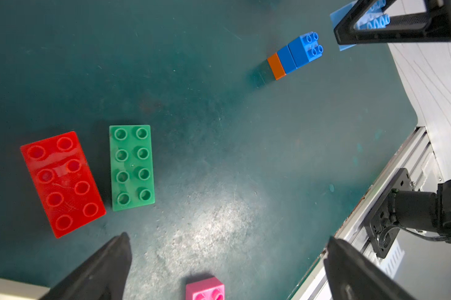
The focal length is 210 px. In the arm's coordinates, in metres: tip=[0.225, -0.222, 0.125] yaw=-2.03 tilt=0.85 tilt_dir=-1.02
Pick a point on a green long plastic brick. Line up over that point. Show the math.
Green long plastic brick: at (130, 144)
Going straight down, the gripper lands at: (166, 218)
Gap right in the image ≈ -0.037 m
Gap up in the image ≈ 0.060 m
Image right, in the arm's axes = (cos(yaw), sin(yaw)) = (cos(-2.03), sin(-2.03)) = (-0.443, -0.896)
Image up, in the arm's axes = (-sin(yaw), cos(yaw)) = (0.896, -0.443)
Move = gap right × image right + gap up × image up = -0.037 × (-0.443, -0.896) + 0.060 × (0.896, -0.443) = (0.070, 0.007) m
New position = tip + move = (0.225, -0.222) + (0.070, 0.007) = (0.295, -0.215) m
Distance to move = √(0.070² + 0.007²) = 0.070 m
Already lined up (within 0.02 m)? 0.070 ≥ 0.02, so no
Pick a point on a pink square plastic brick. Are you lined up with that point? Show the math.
Pink square plastic brick: at (204, 294)
Going straight down, the gripper lands at: (166, 218)
Gap right in the image ≈ 0.031 m
Gap up in the image ≈ -0.059 m
Image right, in the arm's axes = (cos(yaw), sin(yaw)) = (cos(-2.03), sin(-2.03)) = (-0.443, -0.896)
Image up, in the arm's axes = (-sin(yaw), cos(yaw)) = (0.896, -0.443)
Move = gap right × image right + gap up × image up = 0.031 × (-0.443, -0.896) + (-0.059) × (0.896, -0.443) = (-0.067, -0.002) m
New position = tip + move = (0.225, -0.222) + (-0.067, -0.002) = (0.158, -0.224) m
Distance to move = √((-0.067)² + (-0.002)²) = 0.067 m
Lined up (within 0.02 m)? 0.067 ≥ 0.02, so no
